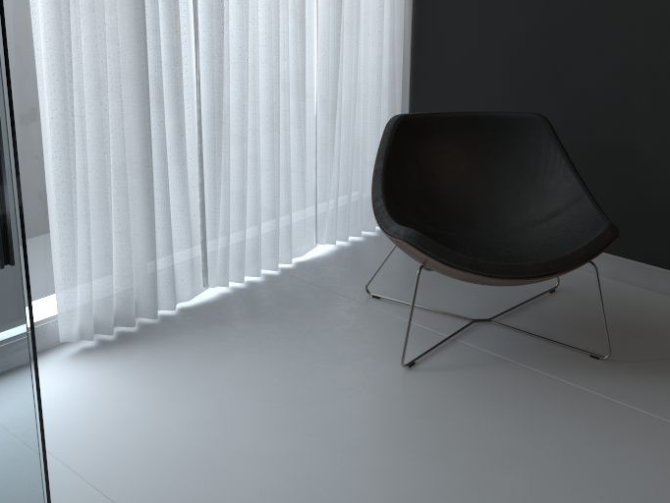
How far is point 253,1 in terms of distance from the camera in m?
3.09

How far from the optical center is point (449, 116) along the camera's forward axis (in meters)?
3.22

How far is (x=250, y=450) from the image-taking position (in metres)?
2.41

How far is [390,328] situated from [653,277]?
109 centimetres

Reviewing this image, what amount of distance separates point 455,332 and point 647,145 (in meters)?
1.04

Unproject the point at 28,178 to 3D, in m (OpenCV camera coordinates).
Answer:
(-0.98, -0.23, 2.75)

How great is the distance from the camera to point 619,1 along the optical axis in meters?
3.16

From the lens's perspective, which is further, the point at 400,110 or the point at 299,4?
the point at 400,110

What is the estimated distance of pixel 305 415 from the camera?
2.57 m

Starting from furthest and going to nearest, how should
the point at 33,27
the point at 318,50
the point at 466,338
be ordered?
the point at 318,50 > the point at 466,338 > the point at 33,27

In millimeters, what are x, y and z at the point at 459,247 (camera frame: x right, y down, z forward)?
(430, -17, 3021)

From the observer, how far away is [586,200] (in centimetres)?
301

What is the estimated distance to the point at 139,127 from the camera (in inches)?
113

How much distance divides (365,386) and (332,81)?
4.40 feet

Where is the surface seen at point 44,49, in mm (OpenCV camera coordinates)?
(-880, -610, 2571)

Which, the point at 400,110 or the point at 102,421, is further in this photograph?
the point at 400,110

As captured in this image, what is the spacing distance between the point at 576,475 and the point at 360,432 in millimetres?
583

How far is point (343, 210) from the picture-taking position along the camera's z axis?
3783mm

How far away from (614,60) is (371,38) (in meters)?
1.00

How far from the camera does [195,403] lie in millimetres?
2623

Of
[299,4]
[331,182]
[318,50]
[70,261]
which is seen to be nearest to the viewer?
[70,261]

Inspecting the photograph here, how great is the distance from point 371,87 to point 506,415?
1.67m
